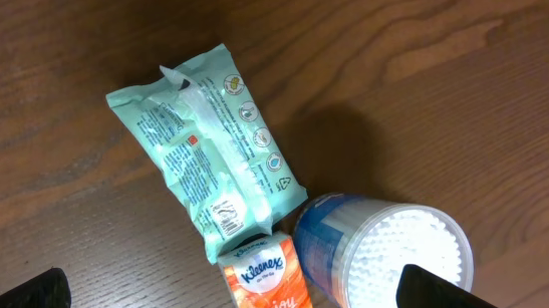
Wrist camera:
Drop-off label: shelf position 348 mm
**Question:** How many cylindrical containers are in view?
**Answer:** One

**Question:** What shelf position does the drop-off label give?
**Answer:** The label gives a shelf position of 348 mm.

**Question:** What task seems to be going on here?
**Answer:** Possibly picking up items from a table

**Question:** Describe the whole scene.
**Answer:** A pale teal packet with printed text lies on a dark brown wood-grain surface. Below it are an orange and white Kleenex pack and a cylindrical container with a white, bumpy-looking end and a blue label. Dark gripper tips show at the bottom edge of the photo.

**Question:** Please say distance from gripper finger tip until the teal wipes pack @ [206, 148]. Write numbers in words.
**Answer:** Thirteen centimetres.

